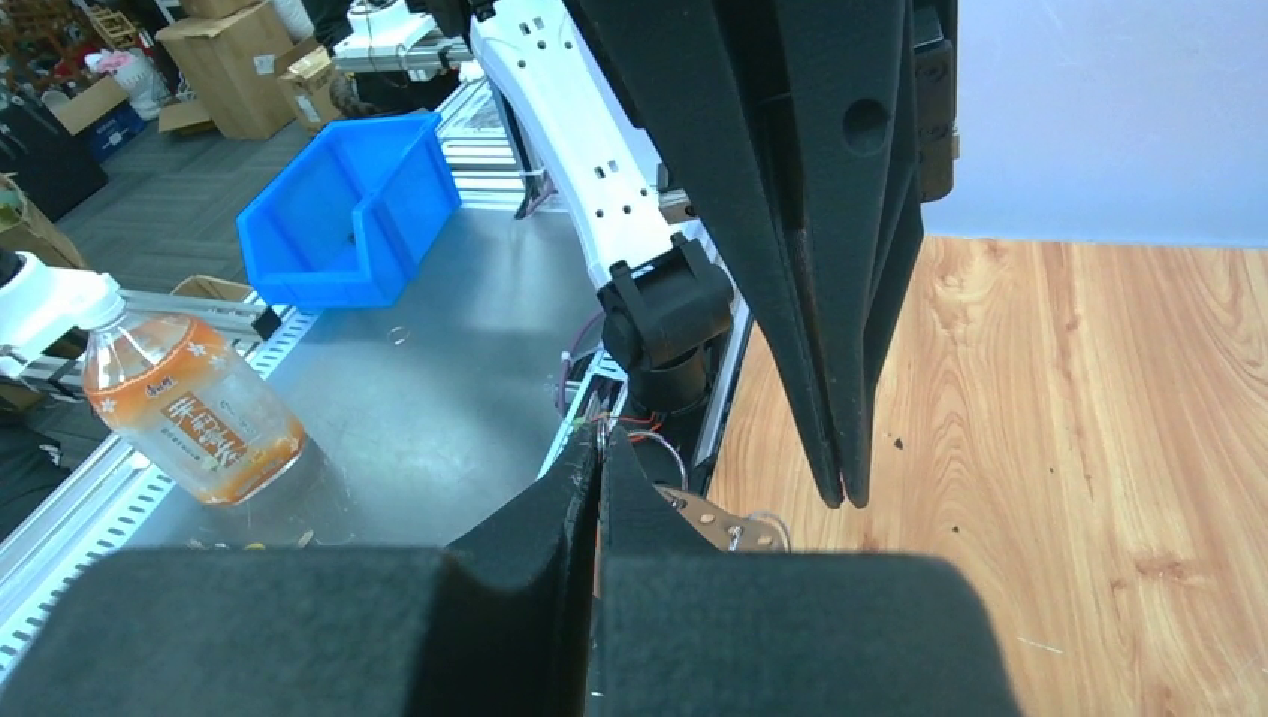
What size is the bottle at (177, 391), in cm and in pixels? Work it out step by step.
Physical span ≈ 18.6 cm
Edge pixels: (83, 313), (278, 475)
Span in pixels = √((278 − 83)² + (475 − 313)²) = 254 px
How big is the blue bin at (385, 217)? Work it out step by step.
Physical span ≈ 24.3 cm
Edge pixels: (238, 226), (458, 203)
Span in pixels = √((458 − 238)² + (226 − 203)²) = 221 px
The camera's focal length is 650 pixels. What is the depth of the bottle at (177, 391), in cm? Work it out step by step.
Distance from the camera = focal length × physical span ÷ span in pixels = 650 × 18.6 ÷ 254 = 47.6 cm
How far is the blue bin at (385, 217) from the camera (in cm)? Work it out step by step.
Distance from the camera = focal length × physical span ÷ span in pixels = 650 × 24.3 ÷ 221 = 71.5 cm
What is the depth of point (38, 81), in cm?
338.2
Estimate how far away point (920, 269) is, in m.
0.601
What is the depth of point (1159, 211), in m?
0.608
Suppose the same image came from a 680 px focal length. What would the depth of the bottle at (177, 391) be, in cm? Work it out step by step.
Distance from the camera = focal length × physical span ÷ span in pixels = 680 × 18.6 ÷ 254 = 49.8 cm
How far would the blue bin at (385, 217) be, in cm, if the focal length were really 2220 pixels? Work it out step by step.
Distance from the camera = focal length × physical span ÷ span in pixels = 2220 × 24.3 ÷ 221 = 244.1 cm
